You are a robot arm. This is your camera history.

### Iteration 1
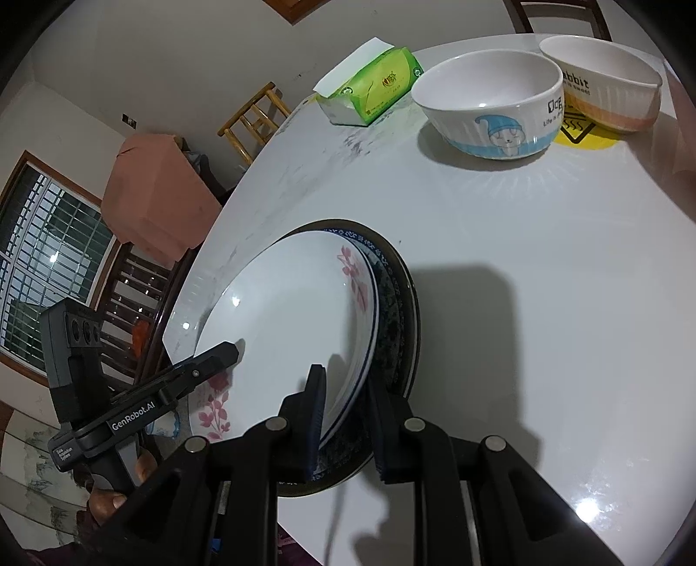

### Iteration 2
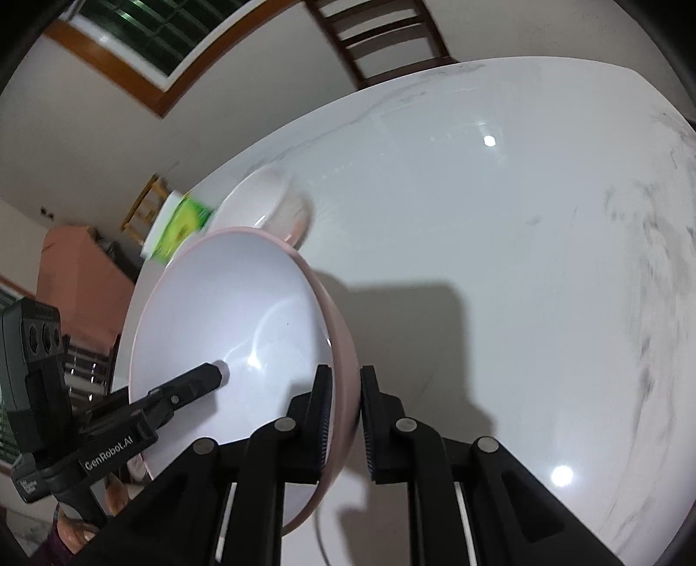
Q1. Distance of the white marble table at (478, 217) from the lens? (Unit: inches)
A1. 7.0 inches

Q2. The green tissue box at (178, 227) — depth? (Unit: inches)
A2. 16.0 inches

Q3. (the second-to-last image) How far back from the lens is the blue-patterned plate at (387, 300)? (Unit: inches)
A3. 5.2 inches

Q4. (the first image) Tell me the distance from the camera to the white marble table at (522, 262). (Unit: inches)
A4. 4.8 inches

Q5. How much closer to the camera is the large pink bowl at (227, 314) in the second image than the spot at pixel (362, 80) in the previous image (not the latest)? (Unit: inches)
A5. 3.1 inches

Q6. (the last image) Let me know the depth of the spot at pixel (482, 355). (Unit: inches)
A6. 5.7 inches

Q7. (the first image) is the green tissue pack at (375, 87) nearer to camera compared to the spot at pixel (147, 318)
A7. yep

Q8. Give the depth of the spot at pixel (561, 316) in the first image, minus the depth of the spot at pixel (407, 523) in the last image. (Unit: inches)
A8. -0.9 inches

